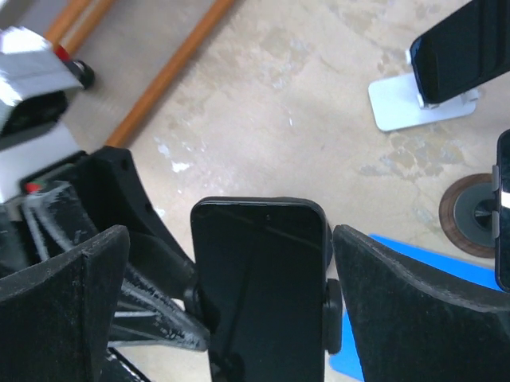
<question>In the picture, does the white stand at pixel 402,111 sit to the left or to the right of the jaws of the gripper?</question>
<answer>right</answer>
<question>Does 400 mm of forward motion overshoot the white stand at pixel 402,111, in terms of where the gripper's fingertips end up? (Y/N)</question>
<answer>Y</answer>
